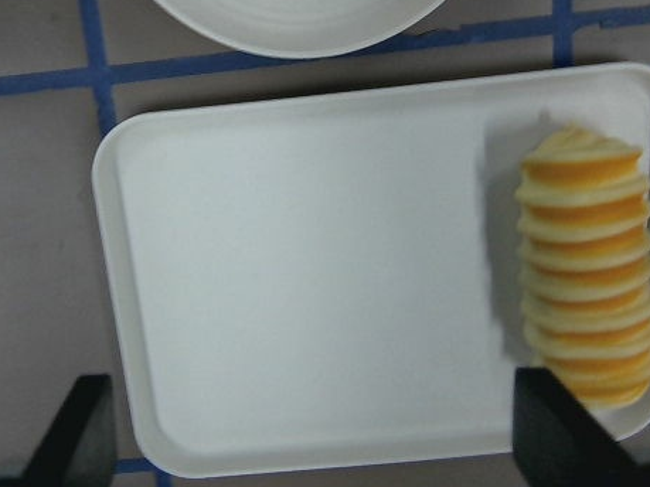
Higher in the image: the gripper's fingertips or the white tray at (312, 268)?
The white tray at (312, 268) is higher in the image.
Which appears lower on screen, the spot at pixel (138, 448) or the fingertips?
The spot at pixel (138, 448) is lower in the image.
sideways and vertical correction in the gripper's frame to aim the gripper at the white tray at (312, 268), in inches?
Go 0.6 inches right and 1.3 inches down.
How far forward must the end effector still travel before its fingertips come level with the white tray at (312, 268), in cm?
Something like 20.6 centimeters.
